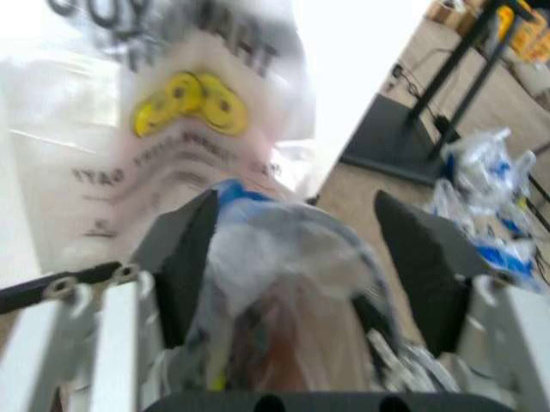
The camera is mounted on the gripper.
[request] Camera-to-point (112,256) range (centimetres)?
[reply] 39.6 cm
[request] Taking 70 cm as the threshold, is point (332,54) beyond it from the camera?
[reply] No
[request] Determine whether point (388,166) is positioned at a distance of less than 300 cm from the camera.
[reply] Yes
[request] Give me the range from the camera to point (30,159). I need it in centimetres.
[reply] 28.4 cm
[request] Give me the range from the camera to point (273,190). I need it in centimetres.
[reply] 43.3 cm
